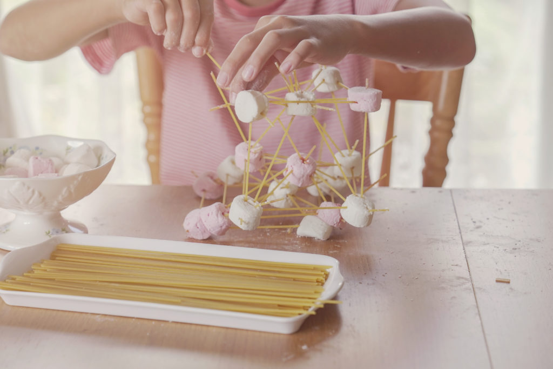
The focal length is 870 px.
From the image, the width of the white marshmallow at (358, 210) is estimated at 27 mm.
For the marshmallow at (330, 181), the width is 27 mm.
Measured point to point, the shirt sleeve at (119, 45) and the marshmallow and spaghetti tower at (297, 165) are 363 mm apart.
